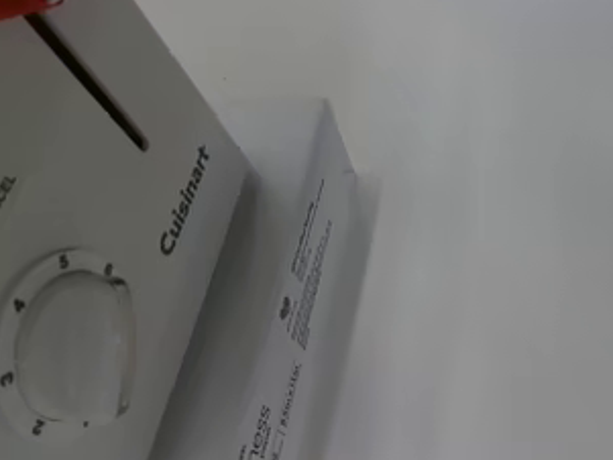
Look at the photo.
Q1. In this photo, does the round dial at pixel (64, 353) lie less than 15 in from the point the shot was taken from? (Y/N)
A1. Y

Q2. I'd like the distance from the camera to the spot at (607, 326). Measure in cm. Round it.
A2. Close to 24 cm.

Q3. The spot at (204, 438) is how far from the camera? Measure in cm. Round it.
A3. Approximately 20 cm.

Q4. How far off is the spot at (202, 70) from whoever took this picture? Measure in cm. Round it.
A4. It's about 40 cm away.

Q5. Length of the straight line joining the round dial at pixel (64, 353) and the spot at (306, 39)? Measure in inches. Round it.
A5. They're about 11 in apart.

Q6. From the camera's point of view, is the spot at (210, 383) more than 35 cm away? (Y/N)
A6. N

